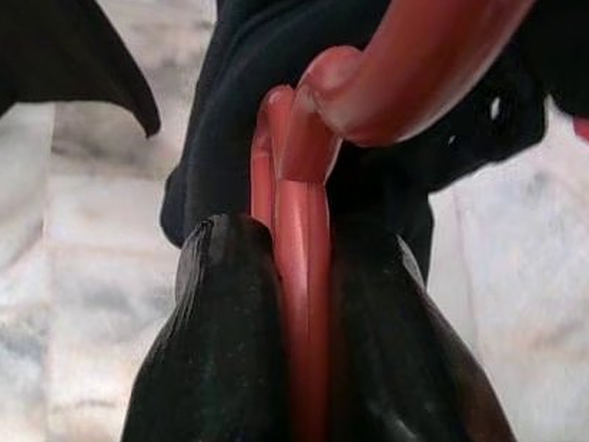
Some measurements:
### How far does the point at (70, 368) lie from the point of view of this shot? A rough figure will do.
0.83 meters.

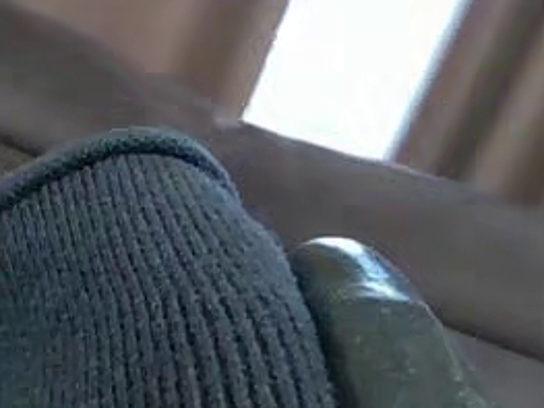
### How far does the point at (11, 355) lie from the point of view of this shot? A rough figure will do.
0.08 meters.

